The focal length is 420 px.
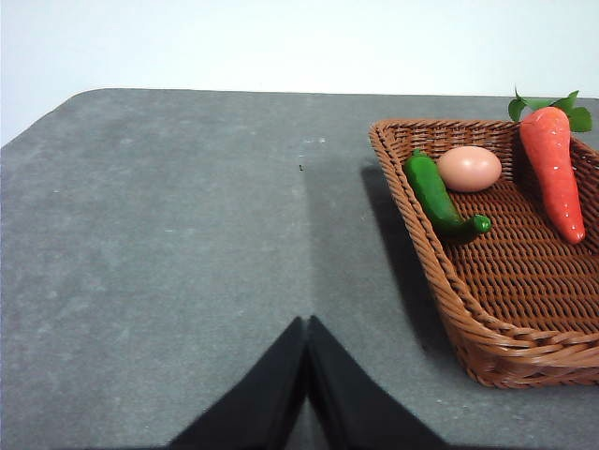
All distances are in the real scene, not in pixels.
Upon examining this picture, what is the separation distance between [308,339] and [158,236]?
0.946 ft

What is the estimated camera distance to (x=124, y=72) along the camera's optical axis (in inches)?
26.79

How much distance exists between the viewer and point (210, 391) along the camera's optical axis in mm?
242

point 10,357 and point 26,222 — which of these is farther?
point 26,222

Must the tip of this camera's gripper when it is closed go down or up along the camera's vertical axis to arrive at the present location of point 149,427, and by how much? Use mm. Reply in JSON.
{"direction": "down", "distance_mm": 76}

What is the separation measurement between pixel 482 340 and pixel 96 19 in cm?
69.2

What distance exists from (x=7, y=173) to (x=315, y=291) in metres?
0.36

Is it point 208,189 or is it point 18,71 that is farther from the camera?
point 18,71

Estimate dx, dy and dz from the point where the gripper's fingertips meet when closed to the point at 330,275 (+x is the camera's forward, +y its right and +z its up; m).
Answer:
(0.206, 0.018, -0.009)

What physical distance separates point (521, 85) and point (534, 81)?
0.073 ft

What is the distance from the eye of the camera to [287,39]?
67.0 cm

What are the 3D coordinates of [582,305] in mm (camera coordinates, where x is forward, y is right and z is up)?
(291, 188, -54)

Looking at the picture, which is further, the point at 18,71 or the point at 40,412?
the point at 18,71

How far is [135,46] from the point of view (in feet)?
2.17

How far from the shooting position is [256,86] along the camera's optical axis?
27.77 inches

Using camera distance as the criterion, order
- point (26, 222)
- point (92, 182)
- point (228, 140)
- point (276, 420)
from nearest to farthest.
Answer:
point (276, 420) < point (26, 222) < point (92, 182) < point (228, 140)

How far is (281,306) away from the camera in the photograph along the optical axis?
0.984 ft

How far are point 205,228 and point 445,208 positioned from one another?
204 mm

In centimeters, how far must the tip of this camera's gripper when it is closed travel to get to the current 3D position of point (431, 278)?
12.9

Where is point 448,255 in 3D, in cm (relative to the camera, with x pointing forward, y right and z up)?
(33.3, 11.1, -2.3)

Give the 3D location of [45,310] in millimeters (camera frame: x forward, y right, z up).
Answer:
(290, -177, -58)

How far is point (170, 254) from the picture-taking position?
1.129 feet

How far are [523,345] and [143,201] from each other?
345 millimetres

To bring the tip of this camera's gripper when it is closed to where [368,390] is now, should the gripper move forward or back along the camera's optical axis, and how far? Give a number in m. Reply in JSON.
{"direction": "back", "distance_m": 0.042}

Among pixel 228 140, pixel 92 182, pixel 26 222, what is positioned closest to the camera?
pixel 26 222

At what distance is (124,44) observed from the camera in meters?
0.66

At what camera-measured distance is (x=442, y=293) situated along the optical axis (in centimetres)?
22.2
